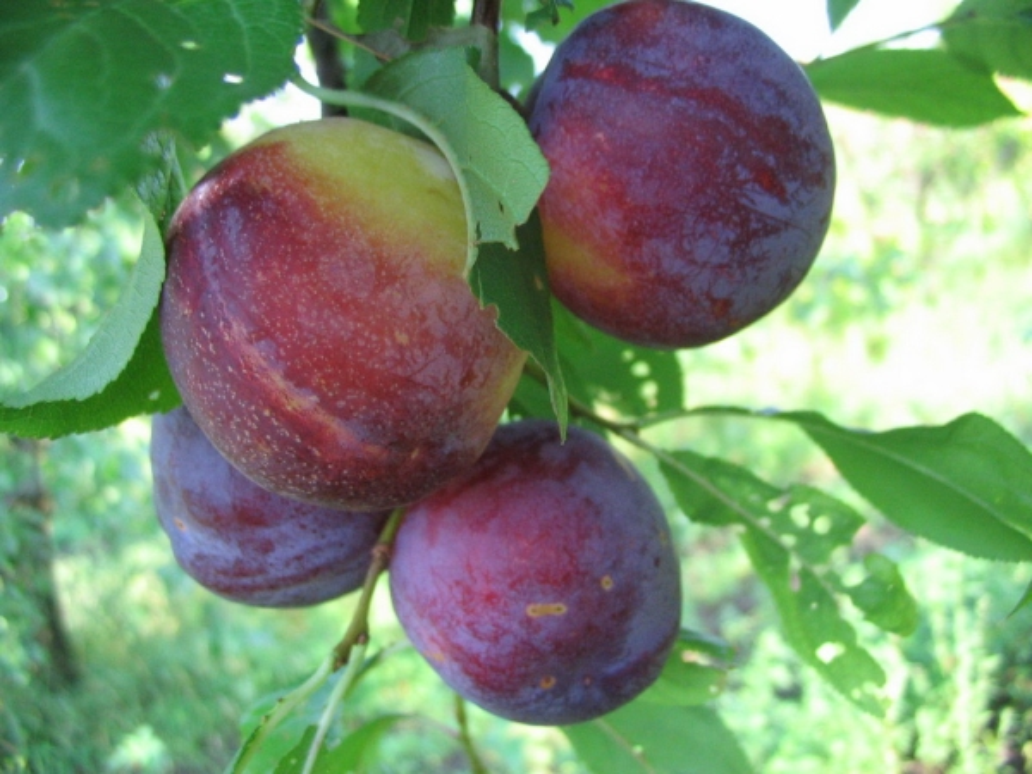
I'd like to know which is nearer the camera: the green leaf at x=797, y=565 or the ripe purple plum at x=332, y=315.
ripe purple plum
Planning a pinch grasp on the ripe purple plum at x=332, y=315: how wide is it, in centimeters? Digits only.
4.9
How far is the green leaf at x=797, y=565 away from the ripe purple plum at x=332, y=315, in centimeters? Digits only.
11.9
